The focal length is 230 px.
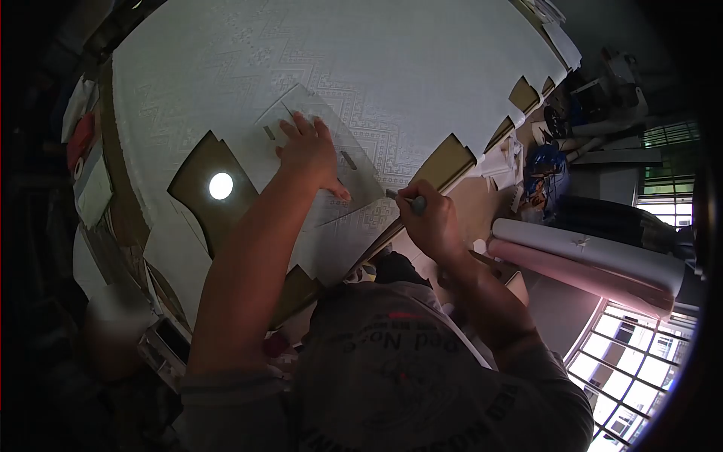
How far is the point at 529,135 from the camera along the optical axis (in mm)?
1551

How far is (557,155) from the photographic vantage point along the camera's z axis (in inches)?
52.70

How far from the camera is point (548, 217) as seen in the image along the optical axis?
1444 millimetres

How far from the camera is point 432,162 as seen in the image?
438mm

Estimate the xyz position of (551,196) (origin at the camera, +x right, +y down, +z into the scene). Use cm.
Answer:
(158.3, -19.8, 138.5)

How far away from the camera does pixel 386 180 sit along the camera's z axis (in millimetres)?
422

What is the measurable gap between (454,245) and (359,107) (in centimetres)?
31.0

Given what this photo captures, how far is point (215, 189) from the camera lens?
1611mm

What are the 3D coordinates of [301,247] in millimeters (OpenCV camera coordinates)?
(-102, 48, 408)

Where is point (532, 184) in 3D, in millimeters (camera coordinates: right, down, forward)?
(1431, -295, 1475)

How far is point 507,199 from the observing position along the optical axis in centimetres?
149.0

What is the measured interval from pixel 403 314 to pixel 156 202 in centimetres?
55.0

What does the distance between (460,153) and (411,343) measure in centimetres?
38.4

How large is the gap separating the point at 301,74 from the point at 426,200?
357mm

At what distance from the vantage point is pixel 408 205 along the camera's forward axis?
0.340 meters

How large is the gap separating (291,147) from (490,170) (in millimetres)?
1509

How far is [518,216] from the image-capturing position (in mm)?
1434

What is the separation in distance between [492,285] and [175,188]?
613 mm
